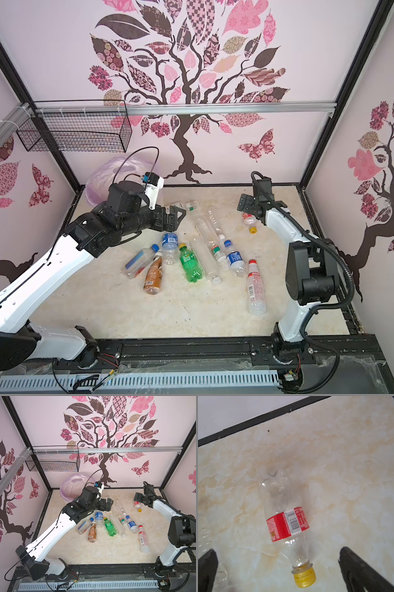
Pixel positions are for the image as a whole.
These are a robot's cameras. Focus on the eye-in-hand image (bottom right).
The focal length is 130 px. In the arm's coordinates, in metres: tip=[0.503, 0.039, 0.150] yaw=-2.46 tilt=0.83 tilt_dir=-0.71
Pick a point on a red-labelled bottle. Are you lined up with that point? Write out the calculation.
Red-labelled bottle: at (286, 526)
Going straight down, the gripper lands at: (289, 543)
Error right in the image ≈ -0.002 m
Error up in the image ≈ 0.021 m
Image right, in the arm's axes = (cos(yaw), sin(yaw)) = (cos(-2.46), sin(-2.46)) = (-0.777, -0.630)
Image up, in the arm's axes = (-sin(yaw), cos(yaw)) = (0.630, -0.777)
Move = error right * image right + error up * image up = -0.002 * (-0.777, -0.630) + 0.021 * (0.630, -0.777) = (0.015, -0.015) m
Target = tip + move = (0.503, 0.039) + (0.015, -0.015) = (0.518, 0.024) m
Distance to move = sqrt(0.015^2 + (-0.015)^2) = 0.021 m
Lined up (within 0.02 m)? 0.021 >= 0.02, so no
